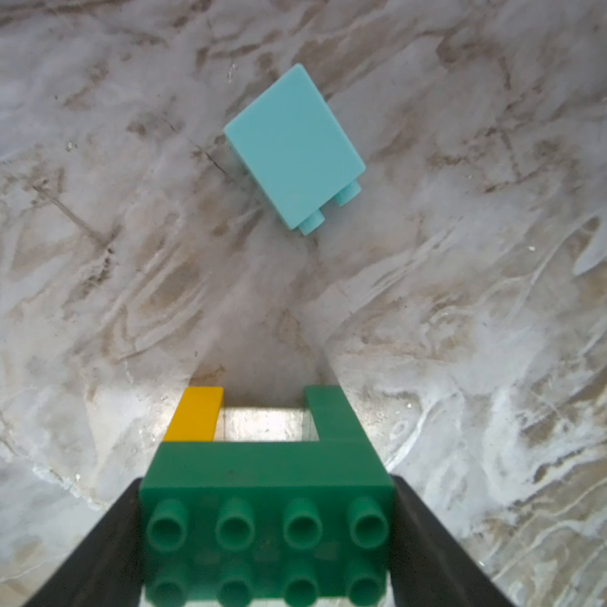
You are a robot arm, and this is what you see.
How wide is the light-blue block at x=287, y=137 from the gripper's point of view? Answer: 3.1 centimeters
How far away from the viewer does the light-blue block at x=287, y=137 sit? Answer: 11.2 centimeters
